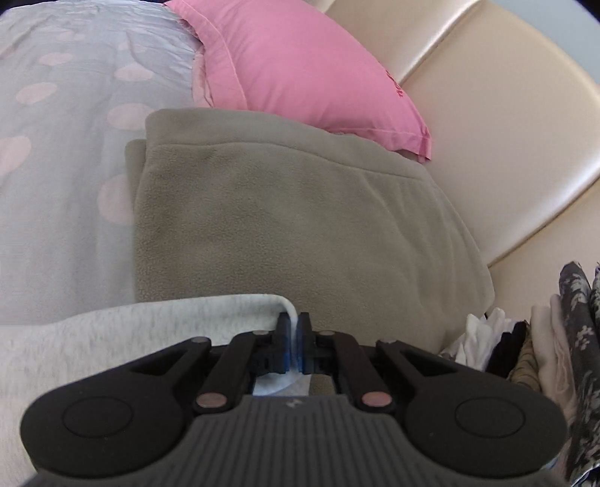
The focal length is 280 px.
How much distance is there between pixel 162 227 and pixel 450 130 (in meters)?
0.581

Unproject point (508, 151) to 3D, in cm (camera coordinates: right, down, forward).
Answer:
(41.4, -19.9, 40.6)

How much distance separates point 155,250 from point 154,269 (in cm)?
1.3

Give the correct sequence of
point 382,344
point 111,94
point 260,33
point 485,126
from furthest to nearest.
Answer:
1. point 485,126
2. point 260,33
3. point 111,94
4. point 382,344

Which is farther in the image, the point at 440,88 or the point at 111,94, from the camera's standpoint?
the point at 440,88

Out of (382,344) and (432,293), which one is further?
(432,293)

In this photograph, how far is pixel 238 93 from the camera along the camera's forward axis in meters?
0.354

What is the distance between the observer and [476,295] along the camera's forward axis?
1.218ft

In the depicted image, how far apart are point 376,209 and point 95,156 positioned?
1.017 ft

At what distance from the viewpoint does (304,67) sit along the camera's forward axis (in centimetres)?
36.5

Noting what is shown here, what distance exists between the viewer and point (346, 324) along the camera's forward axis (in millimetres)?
211

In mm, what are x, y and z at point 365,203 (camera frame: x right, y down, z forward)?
(73, -53, 287)

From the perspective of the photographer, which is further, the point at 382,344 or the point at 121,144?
the point at 121,144

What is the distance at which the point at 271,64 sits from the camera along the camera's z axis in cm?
35.5

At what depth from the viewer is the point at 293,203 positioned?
227 millimetres

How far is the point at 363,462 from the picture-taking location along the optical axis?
1.54 inches

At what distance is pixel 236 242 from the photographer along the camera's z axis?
183 millimetres

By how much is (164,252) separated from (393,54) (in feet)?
2.363

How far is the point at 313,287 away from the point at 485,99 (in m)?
0.550

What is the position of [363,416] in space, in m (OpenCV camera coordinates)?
(0.014, 0.034, 0.051)

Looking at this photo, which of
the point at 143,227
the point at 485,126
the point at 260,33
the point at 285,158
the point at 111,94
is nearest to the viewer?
the point at 143,227

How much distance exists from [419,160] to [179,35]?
26.13 inches

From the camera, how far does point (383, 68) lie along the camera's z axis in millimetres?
454
